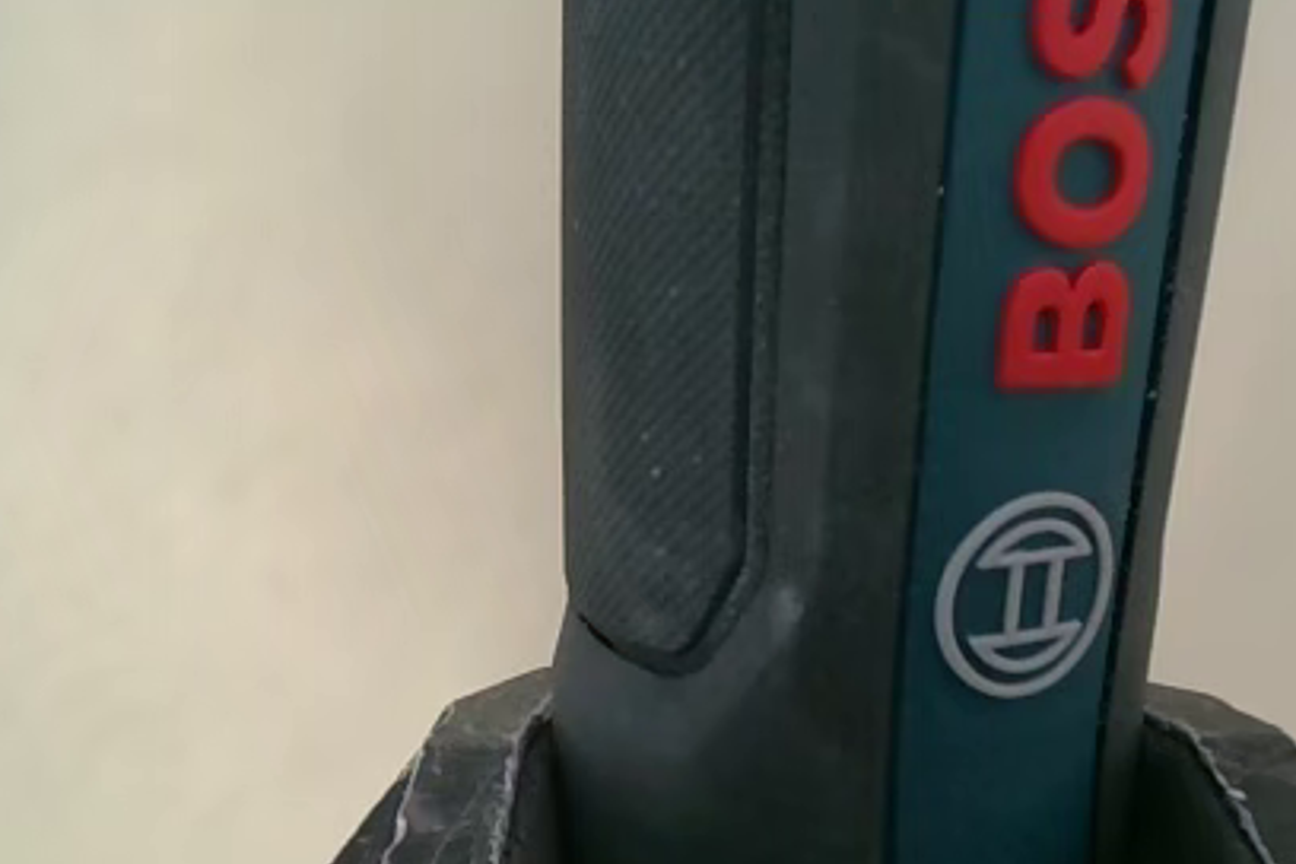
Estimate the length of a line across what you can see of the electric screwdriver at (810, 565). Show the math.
True size ≈ 3.3 cm
Endpoints: (566, 562), (1156, 570)
Apparent size = √((1156 − 566)² + (570 − 562)²) = 590 px
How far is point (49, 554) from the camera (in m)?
0.123
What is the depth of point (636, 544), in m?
0.069
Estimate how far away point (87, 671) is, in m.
0.125
